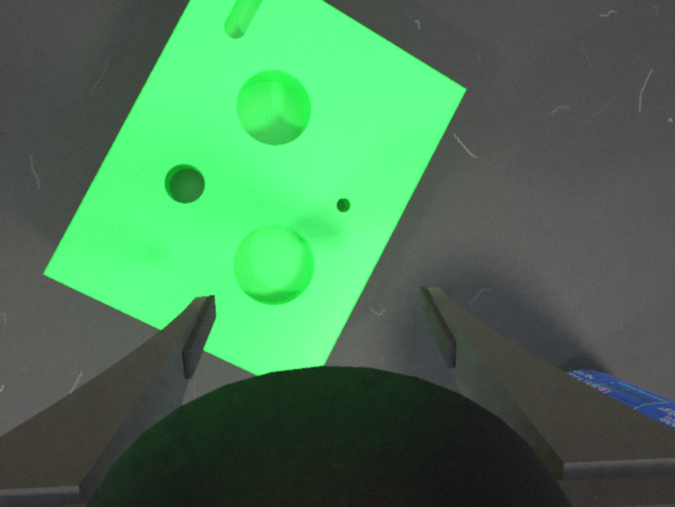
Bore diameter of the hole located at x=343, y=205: 0.5 centimetres
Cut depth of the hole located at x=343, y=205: 0.9 centimetres
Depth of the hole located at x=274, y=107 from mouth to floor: 1.6 centimetres
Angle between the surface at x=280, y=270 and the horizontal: 0°
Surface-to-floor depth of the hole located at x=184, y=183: 2.0 centimetres
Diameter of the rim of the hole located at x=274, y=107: 2.3 centimetres
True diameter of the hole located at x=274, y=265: 2.5 centimetres
